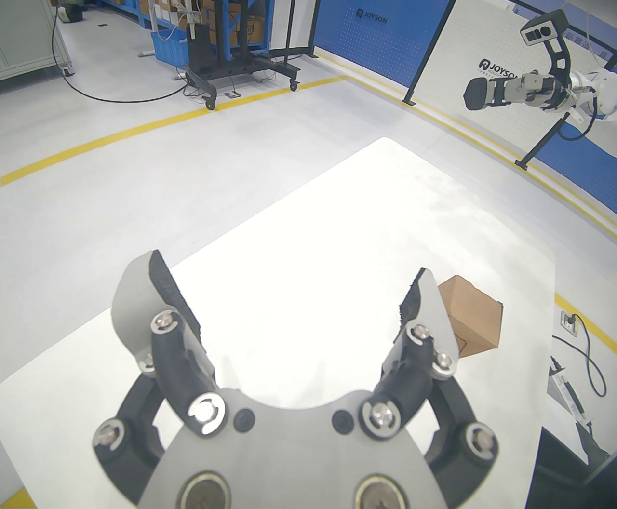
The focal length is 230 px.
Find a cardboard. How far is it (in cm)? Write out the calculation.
Pixel: (474, 313)
Edge pixels: (465, 279), (487, 349)
Size in pixels = √((487 - 465)² + (349 - 279)²) = 73 px
Real size ≈ 10.2 cm
Distance from the camera = focal length · real size / size in pixels = 230 · 10.2 / 73 = 32.1 cm
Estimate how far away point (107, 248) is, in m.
1.010
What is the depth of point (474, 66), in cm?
207.8
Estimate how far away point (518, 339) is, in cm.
40.8
